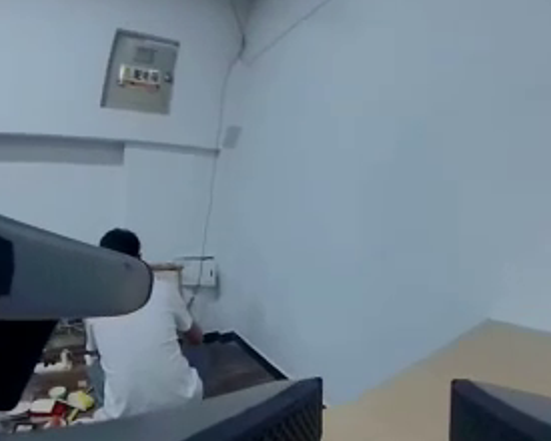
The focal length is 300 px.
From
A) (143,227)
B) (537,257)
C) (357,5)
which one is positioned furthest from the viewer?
(143,227)

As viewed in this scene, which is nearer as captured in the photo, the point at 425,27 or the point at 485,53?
the point at 485,53

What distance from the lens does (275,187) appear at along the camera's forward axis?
1.605 m

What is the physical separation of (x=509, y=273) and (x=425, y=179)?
0.367m

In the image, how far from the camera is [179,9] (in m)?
1.943

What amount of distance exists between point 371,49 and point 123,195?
65.51 inches

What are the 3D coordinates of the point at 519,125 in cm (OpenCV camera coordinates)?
(56.3, -24.7, 55.1)

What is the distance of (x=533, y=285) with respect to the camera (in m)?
0.513

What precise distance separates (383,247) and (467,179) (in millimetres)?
366

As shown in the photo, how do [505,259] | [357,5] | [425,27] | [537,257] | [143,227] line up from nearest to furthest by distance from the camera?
[537,257] < [505,259] < [425,27] < [357,5] < [143,227]

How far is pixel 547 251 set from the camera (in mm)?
488

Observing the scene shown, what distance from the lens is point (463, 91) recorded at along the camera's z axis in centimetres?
69.0

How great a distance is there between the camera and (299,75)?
144.3 cm

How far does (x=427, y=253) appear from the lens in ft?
2.602

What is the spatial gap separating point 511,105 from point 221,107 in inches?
74.28

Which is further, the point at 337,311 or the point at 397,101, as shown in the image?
the point at 337,311

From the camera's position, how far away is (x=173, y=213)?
2.081 m

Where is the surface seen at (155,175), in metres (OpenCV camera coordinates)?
(-0.772, -0.283, 2.023)

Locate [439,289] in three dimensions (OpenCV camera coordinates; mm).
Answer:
(451, 198, 751)

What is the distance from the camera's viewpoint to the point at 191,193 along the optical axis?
6.948ft

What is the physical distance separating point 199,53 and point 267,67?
0.595 m

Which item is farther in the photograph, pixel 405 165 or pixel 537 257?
pixel 405 165

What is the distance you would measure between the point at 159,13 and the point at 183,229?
56.22 inches
